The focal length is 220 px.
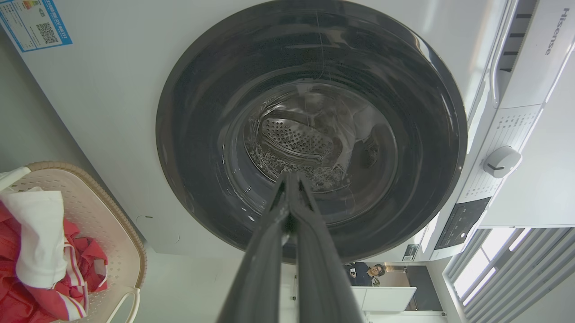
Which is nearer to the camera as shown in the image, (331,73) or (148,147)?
(331,73)

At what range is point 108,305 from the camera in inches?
14.08

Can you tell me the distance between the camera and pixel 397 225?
406 mm

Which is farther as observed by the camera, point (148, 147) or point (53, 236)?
point (148, 147)

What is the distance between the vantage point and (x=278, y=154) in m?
0.426

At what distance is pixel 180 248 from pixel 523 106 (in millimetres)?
772

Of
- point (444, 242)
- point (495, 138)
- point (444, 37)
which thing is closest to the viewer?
point (444, 37)

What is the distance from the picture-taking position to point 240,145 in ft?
1.306

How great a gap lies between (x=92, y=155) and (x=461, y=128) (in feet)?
2.100

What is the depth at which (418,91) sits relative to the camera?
0.917ft

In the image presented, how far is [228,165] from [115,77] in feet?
0.738

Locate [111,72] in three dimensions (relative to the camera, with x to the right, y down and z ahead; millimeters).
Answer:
(-277, -156, 327)

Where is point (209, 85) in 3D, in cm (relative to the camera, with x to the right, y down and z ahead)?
(-11.4, -12.5, 31.0)

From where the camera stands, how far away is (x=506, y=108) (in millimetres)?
322

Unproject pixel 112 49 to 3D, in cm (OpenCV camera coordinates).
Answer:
(-26.2, -18.2, 30.8)

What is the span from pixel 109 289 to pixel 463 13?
68.7cm

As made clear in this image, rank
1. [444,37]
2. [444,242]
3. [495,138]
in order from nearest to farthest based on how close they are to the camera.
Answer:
[444,37]
[495,138]
[444,242]

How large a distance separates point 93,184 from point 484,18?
60.8 cm

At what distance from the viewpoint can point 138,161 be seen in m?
0.421

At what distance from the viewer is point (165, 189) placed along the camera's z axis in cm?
45.5

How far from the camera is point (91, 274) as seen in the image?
37.8 centimetres

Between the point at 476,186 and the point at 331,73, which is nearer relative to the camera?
the point at 331,73

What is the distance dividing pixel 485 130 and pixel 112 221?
2.210 feet
